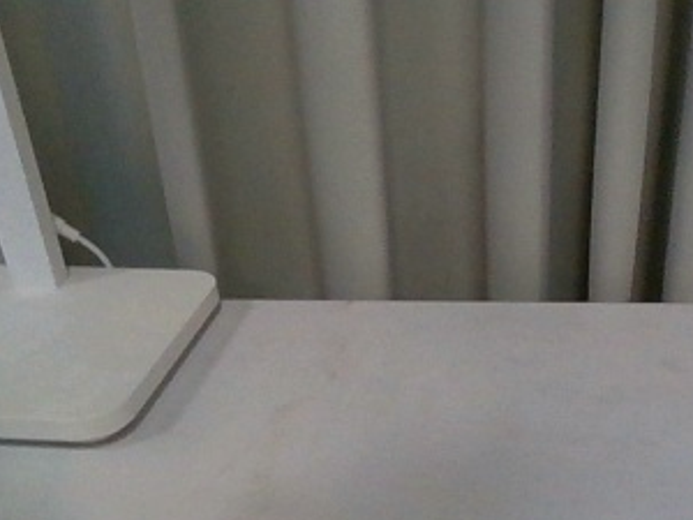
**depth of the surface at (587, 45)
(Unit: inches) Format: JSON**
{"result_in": 20.2}

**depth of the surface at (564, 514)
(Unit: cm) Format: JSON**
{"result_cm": 36.0}

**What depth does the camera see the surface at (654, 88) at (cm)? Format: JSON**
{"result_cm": 51.0}

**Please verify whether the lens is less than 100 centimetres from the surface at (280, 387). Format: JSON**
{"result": true}

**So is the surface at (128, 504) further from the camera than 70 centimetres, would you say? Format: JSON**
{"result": false}

